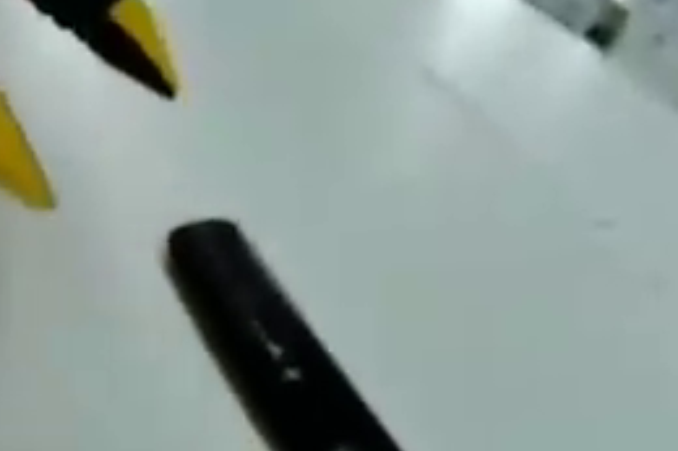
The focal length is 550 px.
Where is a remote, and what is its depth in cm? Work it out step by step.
Pixel: (290, 368)
Opposite edges: (240, 400), (319, 344)
Span in pixels = √((319 − 240)² + (400 − 344)²) = 97 px
Real span ≈ 3.8 cm
Depth = focal length × real span ÷ span in pixels = 550 × 3.8 ÷ 97 = 21.5 cm
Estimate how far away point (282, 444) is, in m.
0.189
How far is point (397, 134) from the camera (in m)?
0.404
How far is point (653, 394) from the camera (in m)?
0.275
